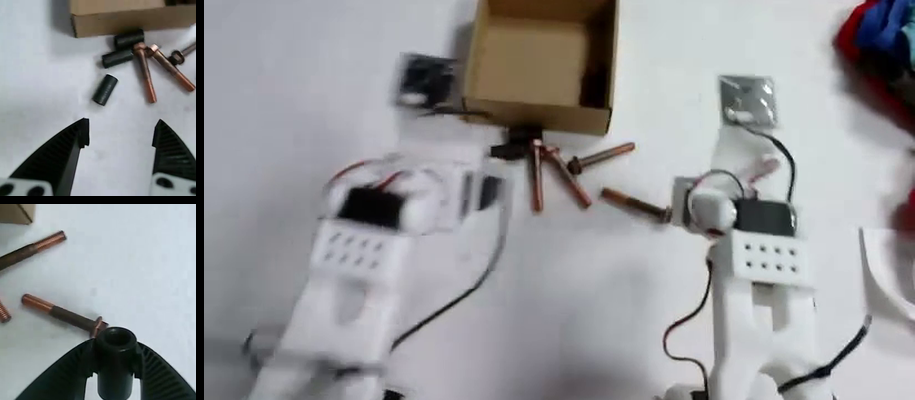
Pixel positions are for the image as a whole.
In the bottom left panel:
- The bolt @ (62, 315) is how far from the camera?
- 19.2 centimetres
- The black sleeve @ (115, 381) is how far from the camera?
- 12.6 centimetres
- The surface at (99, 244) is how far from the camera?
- 20.6 centimetres
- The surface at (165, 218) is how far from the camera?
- 20.2 centimetres
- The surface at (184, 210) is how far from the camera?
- 20.2 centimetres
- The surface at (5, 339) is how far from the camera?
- 20.5 centimetres
